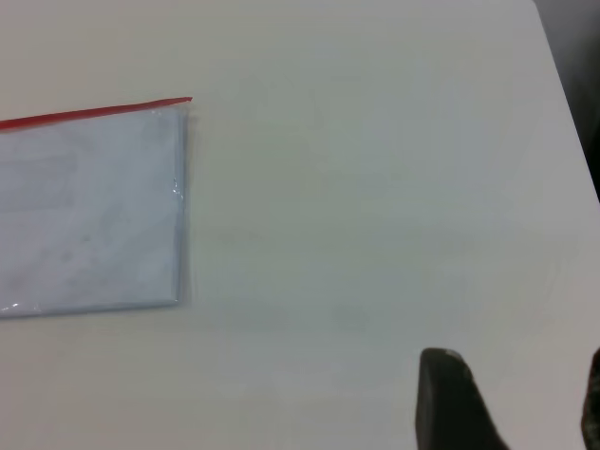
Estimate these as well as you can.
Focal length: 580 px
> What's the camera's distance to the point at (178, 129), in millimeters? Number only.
610
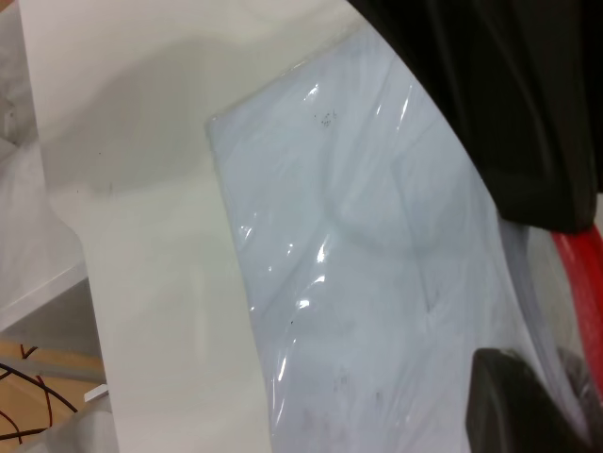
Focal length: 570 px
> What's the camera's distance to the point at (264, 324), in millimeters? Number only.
322
